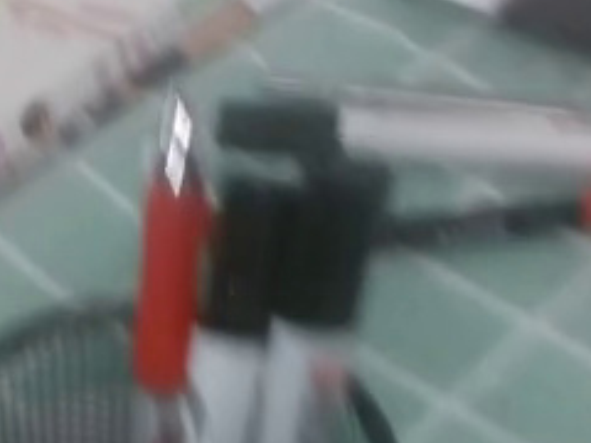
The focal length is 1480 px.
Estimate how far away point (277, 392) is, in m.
0.27
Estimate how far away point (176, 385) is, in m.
0.27
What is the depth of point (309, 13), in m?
0.53
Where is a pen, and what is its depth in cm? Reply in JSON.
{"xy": [286, 124], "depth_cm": 47.4}
